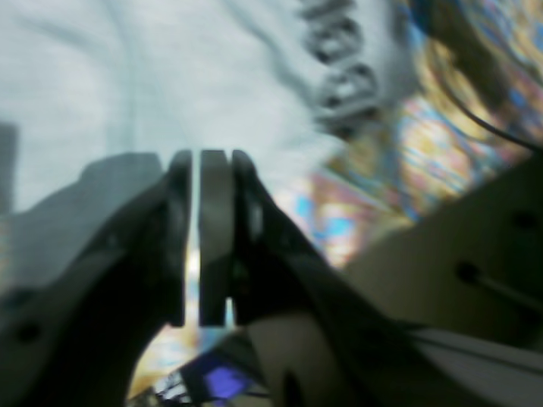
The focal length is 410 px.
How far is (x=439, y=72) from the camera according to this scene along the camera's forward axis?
366 mm

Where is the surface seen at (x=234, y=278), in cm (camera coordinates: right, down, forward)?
(-0.9, 1.8, 9.8)

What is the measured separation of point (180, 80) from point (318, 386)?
189 millimetres

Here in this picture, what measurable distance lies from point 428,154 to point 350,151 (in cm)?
7.9

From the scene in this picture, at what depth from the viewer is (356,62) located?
0.866 ft

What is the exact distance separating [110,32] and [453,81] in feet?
0.957

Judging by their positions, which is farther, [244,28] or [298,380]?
[244,28]

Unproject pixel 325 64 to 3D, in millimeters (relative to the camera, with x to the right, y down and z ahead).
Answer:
(31, -85, 257)

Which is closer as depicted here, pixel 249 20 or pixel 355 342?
pixel 355 342

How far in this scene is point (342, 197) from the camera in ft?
0.946

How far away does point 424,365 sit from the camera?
2.52 inches

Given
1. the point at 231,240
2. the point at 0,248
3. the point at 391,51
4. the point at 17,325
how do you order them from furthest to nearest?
the point at 391,51 > the point at 0,248 > the point at 231,240 > the point at 17,325

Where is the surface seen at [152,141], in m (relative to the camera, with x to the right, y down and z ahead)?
(-0.064, -0.033, 0.211)

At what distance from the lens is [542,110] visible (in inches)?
18.35

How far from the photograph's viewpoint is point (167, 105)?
21.7 cm

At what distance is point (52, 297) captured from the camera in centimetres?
6.5

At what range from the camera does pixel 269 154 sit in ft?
0.784

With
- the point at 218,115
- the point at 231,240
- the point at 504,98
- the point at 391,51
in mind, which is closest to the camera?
the point at 231,240

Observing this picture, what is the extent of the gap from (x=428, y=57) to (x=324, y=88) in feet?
0.499

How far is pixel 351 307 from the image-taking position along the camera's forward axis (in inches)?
2.92

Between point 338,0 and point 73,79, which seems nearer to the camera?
point 73,79

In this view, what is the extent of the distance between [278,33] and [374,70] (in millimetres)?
66

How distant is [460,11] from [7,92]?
0.386m
